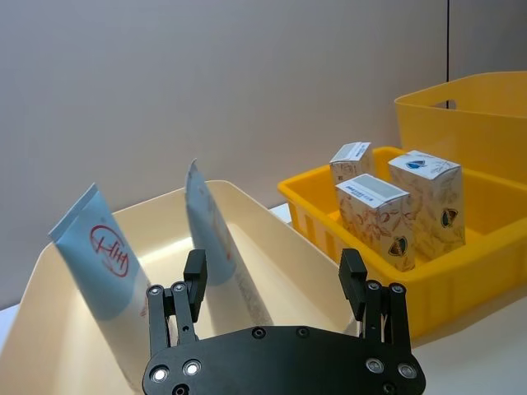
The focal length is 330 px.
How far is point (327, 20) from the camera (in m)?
0.465
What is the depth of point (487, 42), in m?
0.582
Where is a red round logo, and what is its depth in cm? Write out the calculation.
Location: (109, 246)
Endpoints: (95, 226), (127, 273)
Span in pixels = √((127 − 95)² + (273 − 226)²) = 57 px
Real span ≈ 3.8 cm
Distance from the camera = focal length × real span ÷ span in pixels = 330 × 3.8 ÷ 57 = 22.0 cm
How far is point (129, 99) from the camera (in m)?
0.409
